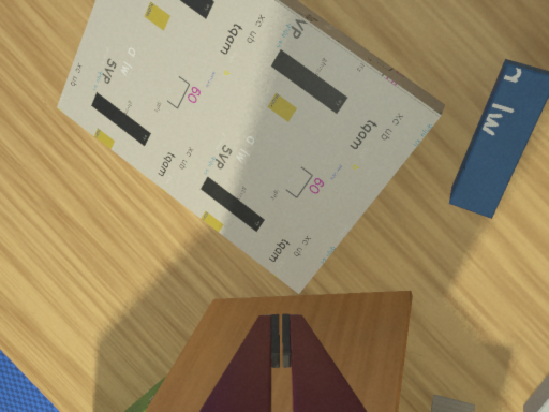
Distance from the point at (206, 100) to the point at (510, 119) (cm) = 16
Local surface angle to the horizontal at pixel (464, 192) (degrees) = 0
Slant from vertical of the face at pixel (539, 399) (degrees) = 1
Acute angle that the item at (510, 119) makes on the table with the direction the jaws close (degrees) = 75
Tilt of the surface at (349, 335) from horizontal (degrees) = 79
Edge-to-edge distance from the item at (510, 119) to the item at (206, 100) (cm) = 2
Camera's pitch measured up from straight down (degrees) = 29
